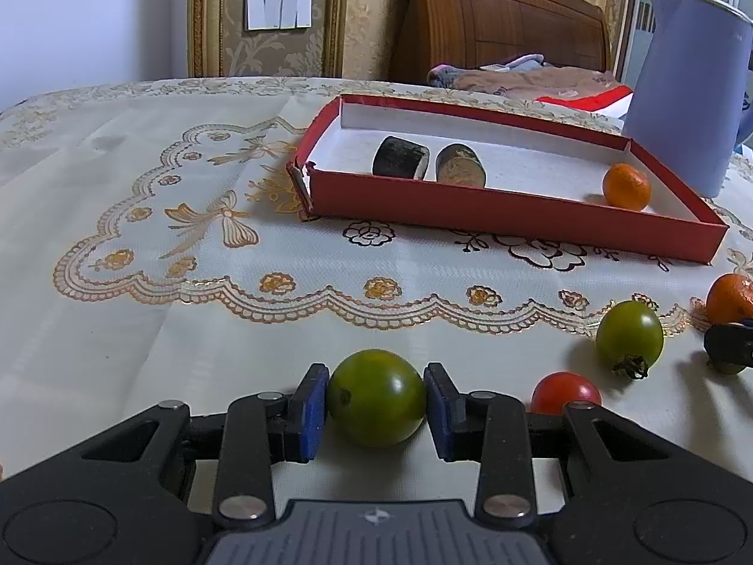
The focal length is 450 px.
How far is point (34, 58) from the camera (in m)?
0.619
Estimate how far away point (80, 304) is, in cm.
19.6
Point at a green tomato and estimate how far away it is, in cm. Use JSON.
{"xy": [376, 398], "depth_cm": 13.5}
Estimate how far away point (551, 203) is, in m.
0.267
